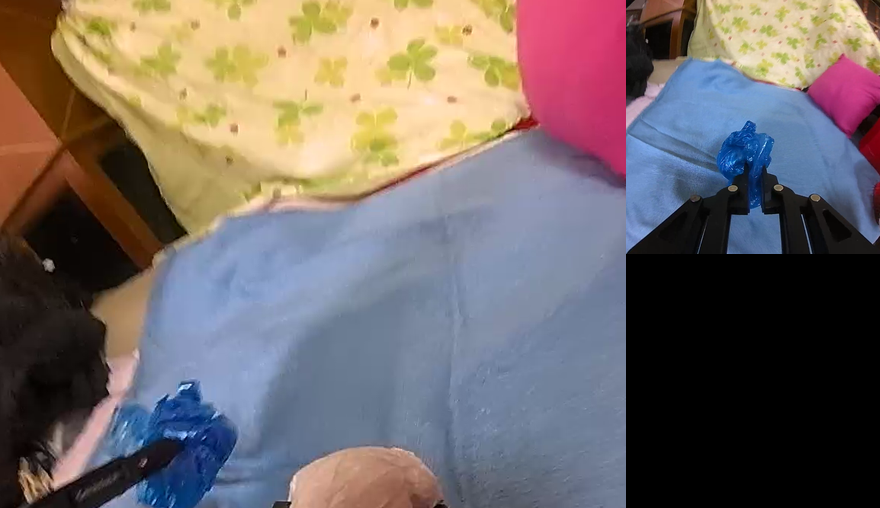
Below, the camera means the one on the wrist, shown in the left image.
**Question:** Check which of the blanket seen at (576, 349) and the surface at (387, 1) is farther from the camera.
**Answer:** surface at (387, 1)

**Question:** I want to know how far the surface at (408, 275) is from the camera. Answer in mm.
**Answer:** 442

**Question:** Give me the range from the camera to the surface at (228, 494). Answer in mm.
**Answer:** 325

**Question:** What's the depth of the surface at (236, 120) in this frame, in mm?
**Answer:** 934

**Question:** How far is the surface at (387, 1) from the blanket seen at (576, 349), in mm?
**Answer:** 838

**Question:** Between the surface at (478, 209) and the surface at (584, 280), which is nearer the lens?
**Answer:** surface at (584, 280)

**Question:** I'd like the distance from the camera to the surface at (178, 356). Answer in mm.
**Answer:** 643

